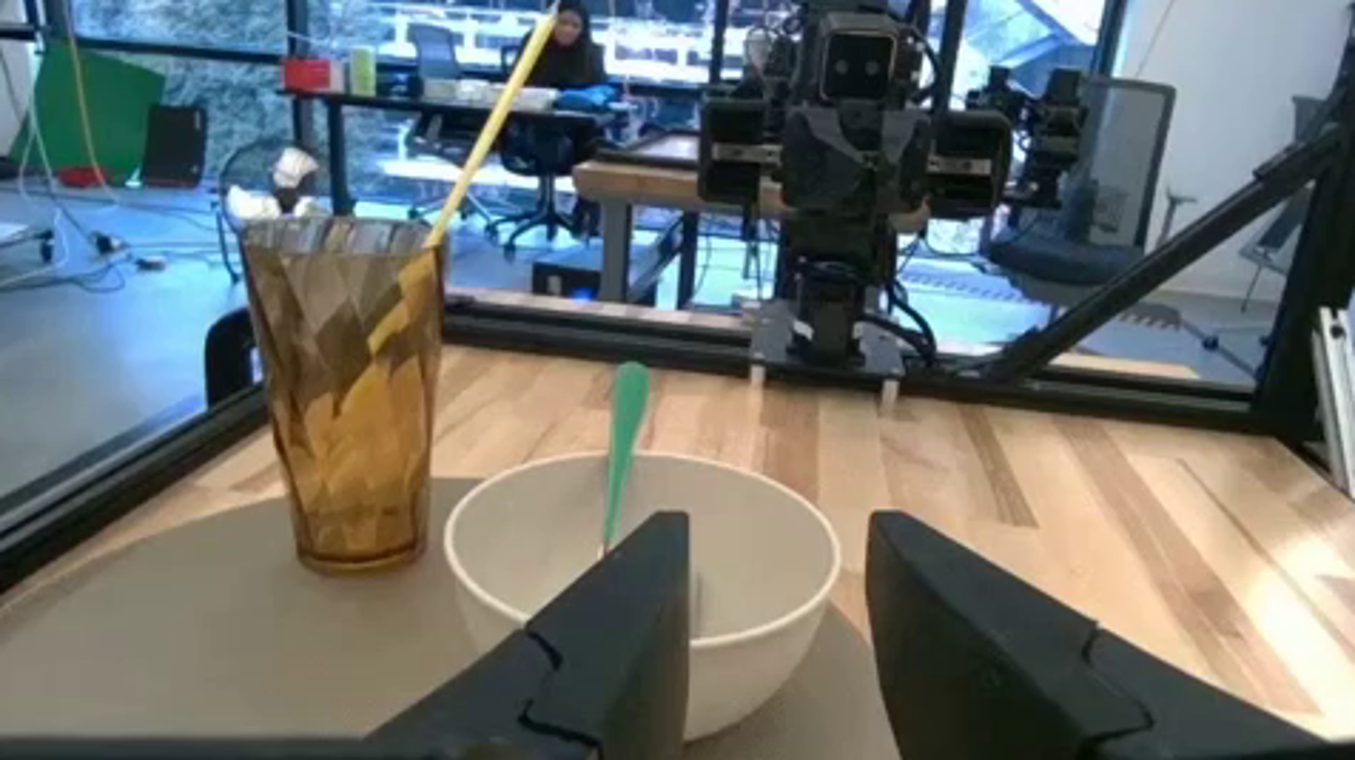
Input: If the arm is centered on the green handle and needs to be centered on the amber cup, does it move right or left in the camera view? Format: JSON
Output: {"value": "left"}
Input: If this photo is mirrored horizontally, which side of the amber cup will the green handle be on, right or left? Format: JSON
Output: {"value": "left"}
